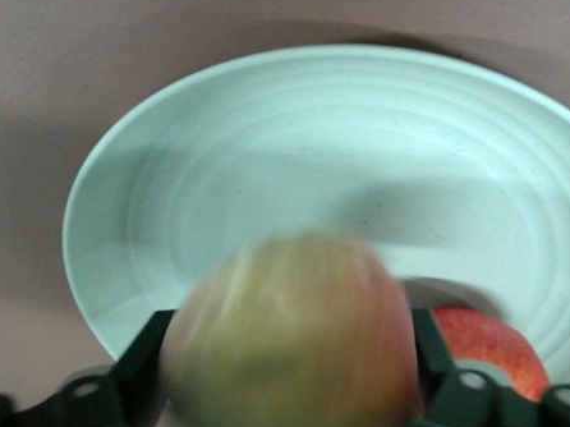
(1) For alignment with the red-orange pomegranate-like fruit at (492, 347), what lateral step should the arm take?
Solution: 7 centimeters to the right
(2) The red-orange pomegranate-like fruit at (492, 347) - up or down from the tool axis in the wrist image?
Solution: Down
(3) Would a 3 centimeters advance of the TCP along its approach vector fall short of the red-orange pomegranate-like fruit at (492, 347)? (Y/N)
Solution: N
